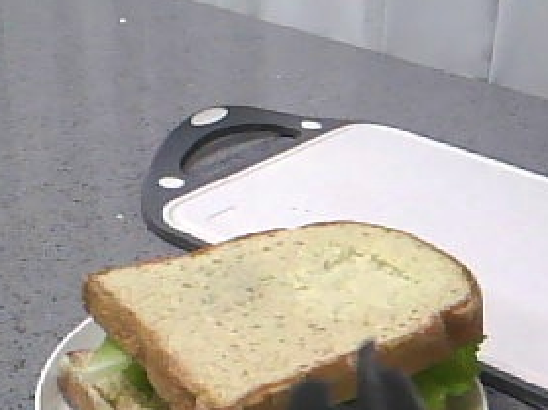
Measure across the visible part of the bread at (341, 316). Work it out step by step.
True span: about 13.7 cm
Opposite edges: (142, 364), (476, 284)
Span in the image = sqrt((476 - 142)^2 + (364 - 284)^2) = 343 px
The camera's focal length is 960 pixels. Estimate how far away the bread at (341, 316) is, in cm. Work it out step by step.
Depth = focal length * true span / span in the image = 960 * 13.7 / 343 = 38.3 cm
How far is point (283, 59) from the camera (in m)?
0.88
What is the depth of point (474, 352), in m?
0.39
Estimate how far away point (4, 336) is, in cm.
45.2
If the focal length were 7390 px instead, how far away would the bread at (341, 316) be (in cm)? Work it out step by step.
Depth = focal length * true span / span in the image = 7390 * 13.7 / 343 = 295.2 cm
